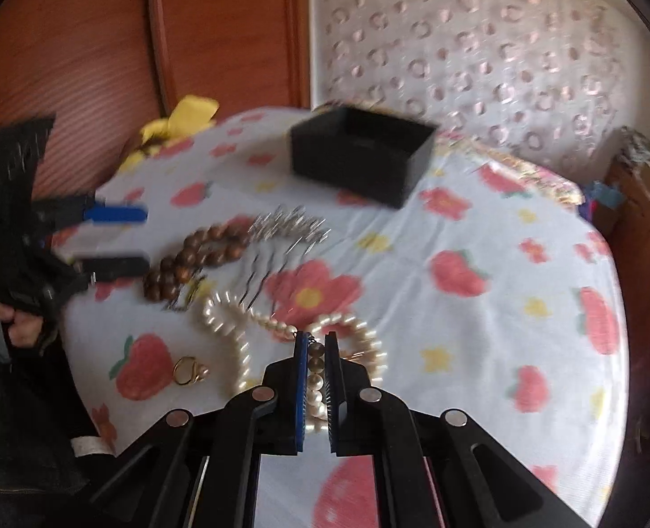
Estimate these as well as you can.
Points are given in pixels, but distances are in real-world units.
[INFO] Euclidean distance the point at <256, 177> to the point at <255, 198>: 4.5 cm.
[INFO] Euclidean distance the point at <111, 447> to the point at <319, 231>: 22.6 cm.
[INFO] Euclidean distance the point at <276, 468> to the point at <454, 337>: 13.3 cm.
